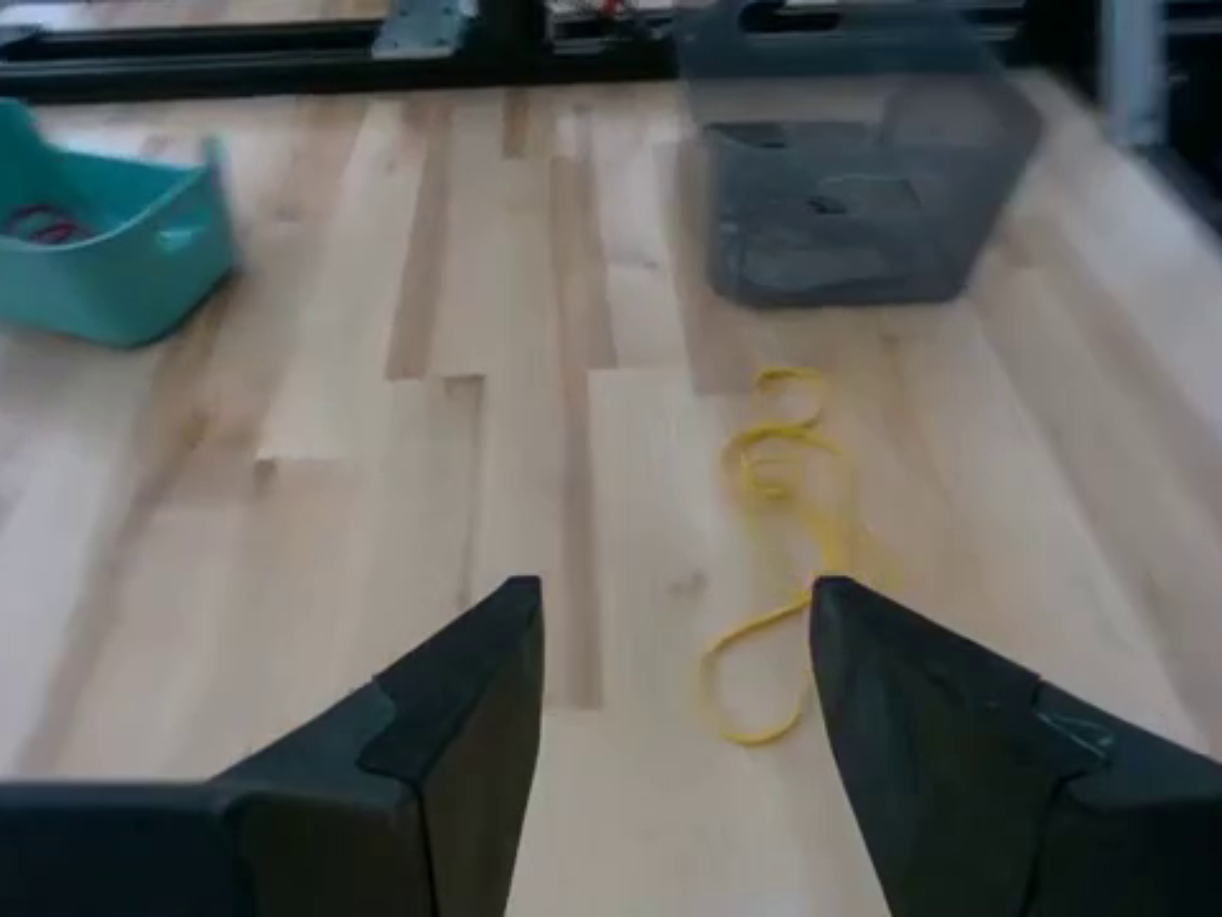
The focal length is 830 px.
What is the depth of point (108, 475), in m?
0.32
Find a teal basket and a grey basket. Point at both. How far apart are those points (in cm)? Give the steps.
Teal basket: at (108, 284), depth ≈ 33.5 cm
Grey basket: at (866, 118), depth ≈ 49.1 cm
Offset in the image plane ≈ 38.4 cm
Depth offset = 49.1 - 33.5 = 15.6 cm
Total distance = √(offset in the image plane² + depth offset²) = √(38.4² + 15.6²) = 41.4 cm
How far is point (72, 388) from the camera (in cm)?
35.1
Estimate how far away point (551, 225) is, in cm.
43.0
